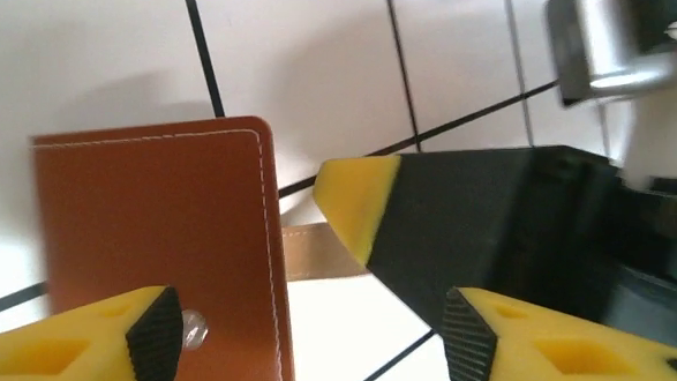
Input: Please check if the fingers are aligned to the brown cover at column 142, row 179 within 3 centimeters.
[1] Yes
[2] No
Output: 2
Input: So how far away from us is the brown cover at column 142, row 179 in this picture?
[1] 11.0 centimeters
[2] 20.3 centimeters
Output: 1
